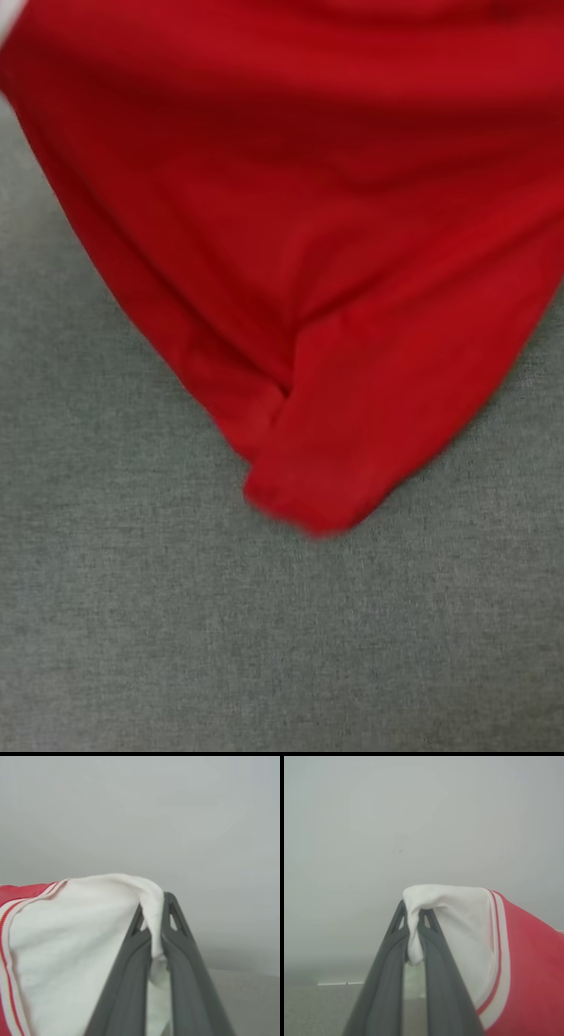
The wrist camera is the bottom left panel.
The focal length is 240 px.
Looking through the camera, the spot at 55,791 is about 410 mm away.
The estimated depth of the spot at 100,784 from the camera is 396 mm.
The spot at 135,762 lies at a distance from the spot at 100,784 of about 69 mm.
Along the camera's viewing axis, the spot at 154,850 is 454 mm out.
